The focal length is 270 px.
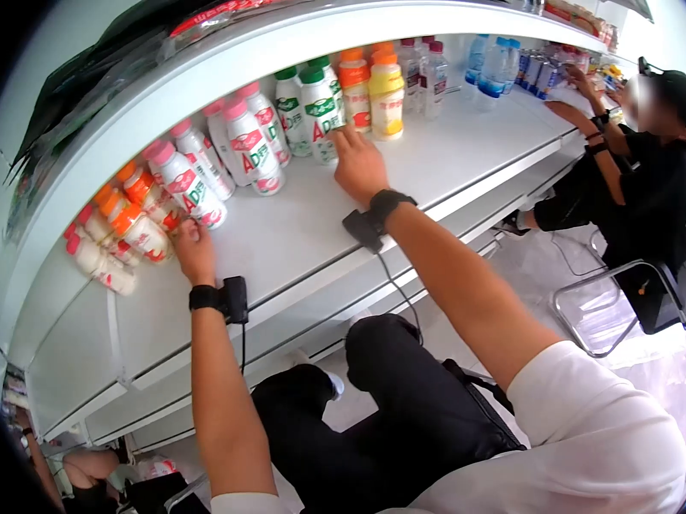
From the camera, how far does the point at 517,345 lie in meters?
0.19

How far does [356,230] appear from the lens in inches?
15.47

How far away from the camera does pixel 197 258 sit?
1.255 ft

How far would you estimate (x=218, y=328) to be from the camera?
329 mm

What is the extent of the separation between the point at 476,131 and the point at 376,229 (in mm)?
461

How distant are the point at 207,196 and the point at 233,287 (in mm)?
176

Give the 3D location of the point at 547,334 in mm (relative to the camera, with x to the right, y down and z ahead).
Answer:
(196, 77, 191)

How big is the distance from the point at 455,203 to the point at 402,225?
19.4 cm

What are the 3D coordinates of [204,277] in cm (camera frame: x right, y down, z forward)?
(-21.9, 3.2, 37.4)

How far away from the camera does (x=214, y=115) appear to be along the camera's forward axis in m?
0.36

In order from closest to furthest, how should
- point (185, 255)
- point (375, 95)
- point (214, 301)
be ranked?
1. point (214, 301)
2. point (185, 255)
3. point (375, 95)

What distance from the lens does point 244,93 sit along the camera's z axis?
357 mm

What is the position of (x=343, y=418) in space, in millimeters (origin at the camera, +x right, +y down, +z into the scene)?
(-13, 719, 1019)

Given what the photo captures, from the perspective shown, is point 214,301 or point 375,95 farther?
point 375,95

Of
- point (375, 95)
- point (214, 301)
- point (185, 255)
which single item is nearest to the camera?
point (214, 301)

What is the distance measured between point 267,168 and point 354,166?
15.1 cm

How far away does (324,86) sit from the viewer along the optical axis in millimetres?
367

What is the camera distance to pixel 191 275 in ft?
1.24

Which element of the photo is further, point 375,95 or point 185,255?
point 375,95

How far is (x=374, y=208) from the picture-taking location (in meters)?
0.37

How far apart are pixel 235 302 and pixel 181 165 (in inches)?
9.20

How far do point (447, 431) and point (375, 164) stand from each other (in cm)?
48.4

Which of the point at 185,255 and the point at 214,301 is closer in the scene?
the point at 214,301
